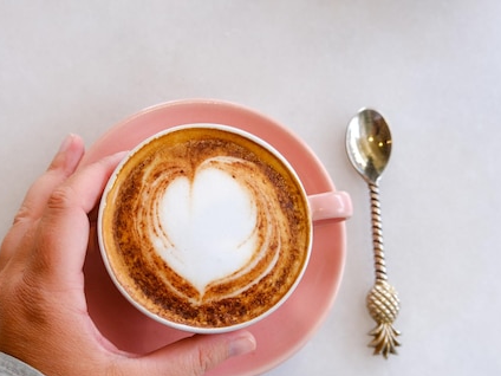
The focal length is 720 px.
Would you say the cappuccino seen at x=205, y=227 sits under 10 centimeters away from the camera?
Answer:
nope
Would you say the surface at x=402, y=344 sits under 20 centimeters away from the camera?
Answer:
nope
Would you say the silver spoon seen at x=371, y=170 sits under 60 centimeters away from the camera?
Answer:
yep
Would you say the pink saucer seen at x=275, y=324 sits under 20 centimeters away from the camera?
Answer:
nope
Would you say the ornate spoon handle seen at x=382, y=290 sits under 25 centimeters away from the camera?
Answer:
nope
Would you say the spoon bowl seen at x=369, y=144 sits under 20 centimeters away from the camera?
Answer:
nope
